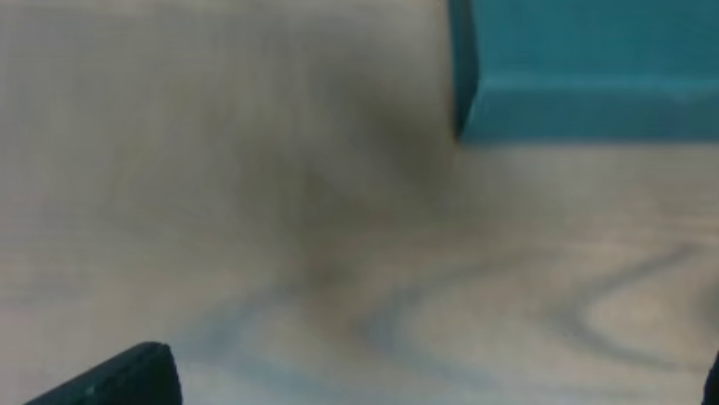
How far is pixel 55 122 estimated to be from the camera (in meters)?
0.36

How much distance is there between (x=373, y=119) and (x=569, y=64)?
129mm

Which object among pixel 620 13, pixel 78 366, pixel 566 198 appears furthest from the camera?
pixel 566 198

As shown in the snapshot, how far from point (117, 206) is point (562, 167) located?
268mm

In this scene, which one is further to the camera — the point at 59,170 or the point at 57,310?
the point at 59,170

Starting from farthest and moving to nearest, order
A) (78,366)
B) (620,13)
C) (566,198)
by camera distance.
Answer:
(566,198) > (78,366) > (620,13)

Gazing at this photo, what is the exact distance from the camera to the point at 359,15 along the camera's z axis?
0.39m

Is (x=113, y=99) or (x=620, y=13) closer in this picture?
(x=620, y=13)

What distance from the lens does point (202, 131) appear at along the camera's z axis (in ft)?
1.19

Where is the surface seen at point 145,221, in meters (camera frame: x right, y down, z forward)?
(-0.119, 0.010, 0.345)

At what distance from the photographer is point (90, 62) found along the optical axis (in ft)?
1.23

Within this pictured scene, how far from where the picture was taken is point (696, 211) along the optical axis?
0.34 m

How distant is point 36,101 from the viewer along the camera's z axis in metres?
0.37

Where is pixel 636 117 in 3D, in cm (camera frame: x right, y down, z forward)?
(16.3, -4.9, 31.6)

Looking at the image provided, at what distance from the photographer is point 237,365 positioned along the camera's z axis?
0.32 metres

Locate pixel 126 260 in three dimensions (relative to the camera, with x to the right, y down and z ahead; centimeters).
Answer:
(-12.7, 3.2, 33.9)

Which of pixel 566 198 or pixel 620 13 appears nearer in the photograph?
pixel 620 13

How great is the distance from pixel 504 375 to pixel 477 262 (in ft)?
0.21

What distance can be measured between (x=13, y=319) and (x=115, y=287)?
0.05 metres

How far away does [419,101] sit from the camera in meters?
0.37

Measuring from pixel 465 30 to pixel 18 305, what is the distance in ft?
0.94

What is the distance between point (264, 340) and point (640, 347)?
215 millimetres

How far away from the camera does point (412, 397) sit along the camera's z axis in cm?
31.5
